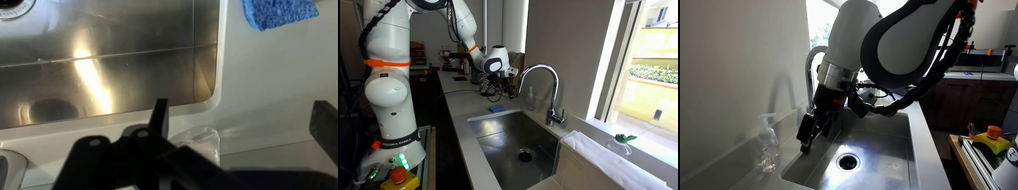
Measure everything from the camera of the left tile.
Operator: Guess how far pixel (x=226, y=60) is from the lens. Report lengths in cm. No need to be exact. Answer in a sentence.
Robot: The estimated depth of pixel (x=226, y=60) from the camera is 29 centimeters.
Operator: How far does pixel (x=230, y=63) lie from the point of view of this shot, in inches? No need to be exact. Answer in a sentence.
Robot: From the lens, pixel (x=230, y=63) is about 12 inches away.
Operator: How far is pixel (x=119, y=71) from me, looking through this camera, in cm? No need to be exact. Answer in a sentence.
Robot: In this image, the depth of pixel (x=119, y=71) is roughly 45 centimeters.
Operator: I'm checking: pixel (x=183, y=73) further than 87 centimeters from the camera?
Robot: No
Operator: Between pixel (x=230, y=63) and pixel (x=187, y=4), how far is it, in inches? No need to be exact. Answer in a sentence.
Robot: Going straight from pixel (x=187, y=4) to pixel (x=230, y=63) covers 7 inches.
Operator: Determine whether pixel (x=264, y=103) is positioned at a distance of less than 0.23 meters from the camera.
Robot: No
